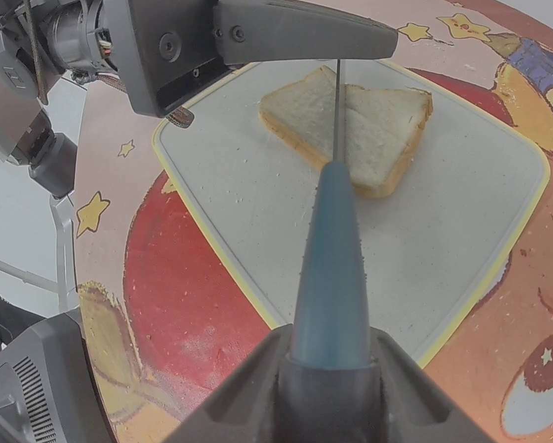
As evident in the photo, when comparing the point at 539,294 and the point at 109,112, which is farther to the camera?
the point at 109,112

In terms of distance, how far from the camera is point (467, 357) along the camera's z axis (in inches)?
3.62

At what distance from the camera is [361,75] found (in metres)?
0.183

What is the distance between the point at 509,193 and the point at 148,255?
230 mm

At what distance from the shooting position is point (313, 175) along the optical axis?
0.508ft

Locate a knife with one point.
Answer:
(331, 264)

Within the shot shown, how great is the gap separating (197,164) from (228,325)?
0.373 feet

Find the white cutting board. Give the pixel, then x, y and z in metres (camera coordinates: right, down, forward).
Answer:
(253, 205), at (-0.014, -0.009, 0.157)

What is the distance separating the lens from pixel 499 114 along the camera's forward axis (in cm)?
13.7

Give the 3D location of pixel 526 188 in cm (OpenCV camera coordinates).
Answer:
(14.9, -1.7, 10.8)

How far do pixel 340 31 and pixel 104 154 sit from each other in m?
0.252

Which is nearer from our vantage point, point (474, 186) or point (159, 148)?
point (474, 186)

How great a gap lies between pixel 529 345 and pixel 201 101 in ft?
0.962

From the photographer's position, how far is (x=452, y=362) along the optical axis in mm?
94

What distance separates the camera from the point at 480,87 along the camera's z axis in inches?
5.94

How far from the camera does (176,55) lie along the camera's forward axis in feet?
0.290

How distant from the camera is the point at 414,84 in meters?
0.165

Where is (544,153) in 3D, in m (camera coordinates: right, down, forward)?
(0.184, -0.045, 0.114)

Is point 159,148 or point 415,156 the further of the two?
point 159,148
